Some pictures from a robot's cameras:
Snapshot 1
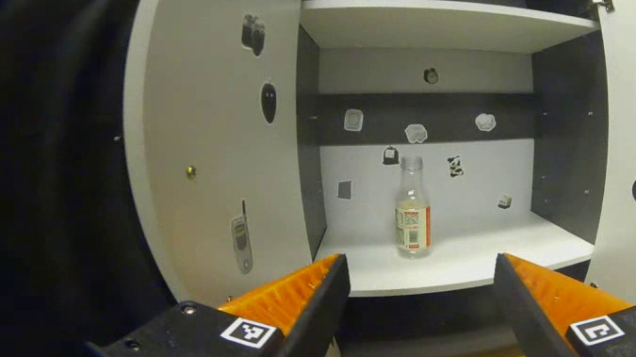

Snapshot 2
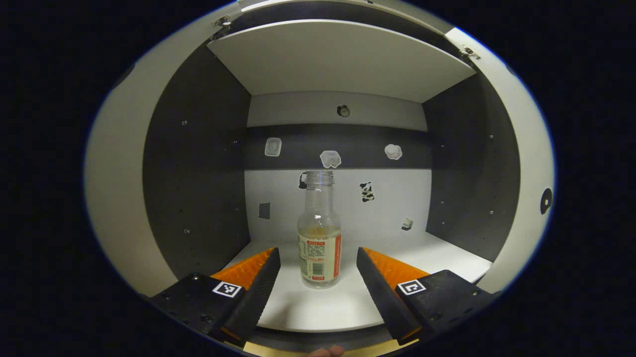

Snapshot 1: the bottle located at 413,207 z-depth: 46 centimetres
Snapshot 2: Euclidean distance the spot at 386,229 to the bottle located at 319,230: 25 centimetres
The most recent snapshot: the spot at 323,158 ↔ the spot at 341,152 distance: 4 centimetres
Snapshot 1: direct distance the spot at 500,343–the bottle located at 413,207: 35 centimetres
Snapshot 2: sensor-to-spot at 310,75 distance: 27 centimetres
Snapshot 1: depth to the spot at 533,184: 57 centimetres
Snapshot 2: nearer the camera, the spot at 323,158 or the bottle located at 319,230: The bottle located at 319,230
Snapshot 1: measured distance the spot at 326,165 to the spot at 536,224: 48 centimetres
